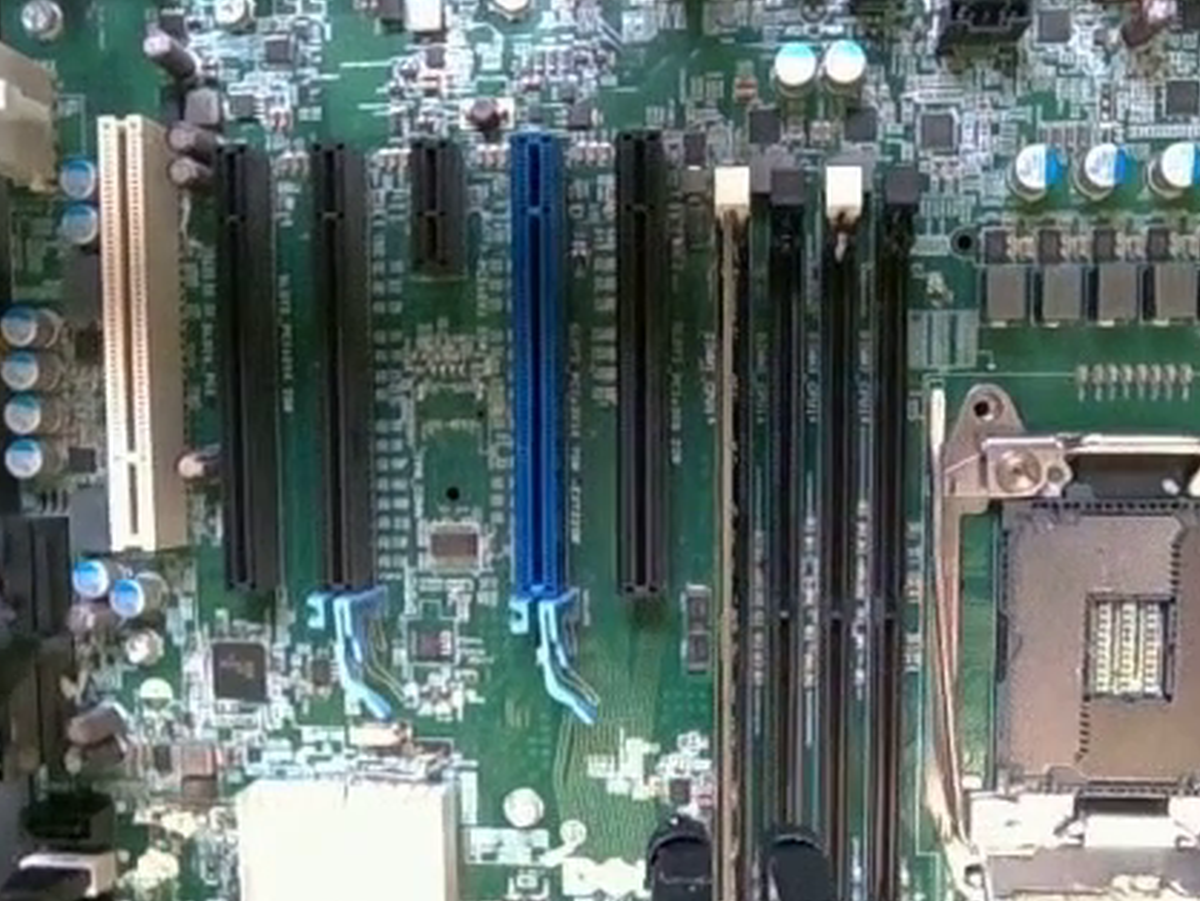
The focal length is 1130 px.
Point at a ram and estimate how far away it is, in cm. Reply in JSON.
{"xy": [730, 563], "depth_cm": 22.6}
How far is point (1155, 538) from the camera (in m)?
0.22
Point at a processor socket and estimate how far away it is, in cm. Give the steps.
Location: (1129, 618)
Endpoints: (1128, 851), (1134, 435)
Span in the image = sqrt((1134 - 1128)^2 + (851 - 435)^2) = 416 px
True span ≈ 8.2 cm
Distance from the camera = focal length * true span / span in the image = 1130 * 8.2 / 416 = 22.3 cm
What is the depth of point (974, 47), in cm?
21.8
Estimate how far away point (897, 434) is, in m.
0.22
